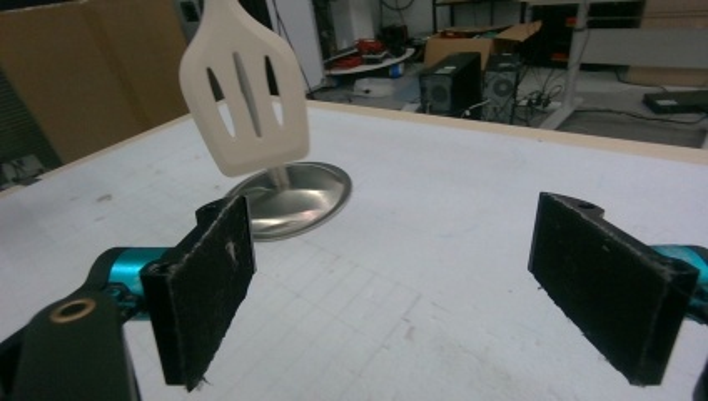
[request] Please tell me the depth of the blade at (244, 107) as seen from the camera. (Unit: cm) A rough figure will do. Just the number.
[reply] 30
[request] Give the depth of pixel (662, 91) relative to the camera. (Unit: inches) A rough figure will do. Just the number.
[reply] 74
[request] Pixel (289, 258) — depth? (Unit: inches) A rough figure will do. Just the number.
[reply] 12
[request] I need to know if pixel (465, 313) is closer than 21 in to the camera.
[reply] yes
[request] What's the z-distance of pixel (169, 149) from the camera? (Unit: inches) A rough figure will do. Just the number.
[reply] 22
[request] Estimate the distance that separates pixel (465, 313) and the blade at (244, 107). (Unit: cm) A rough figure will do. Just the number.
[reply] 23
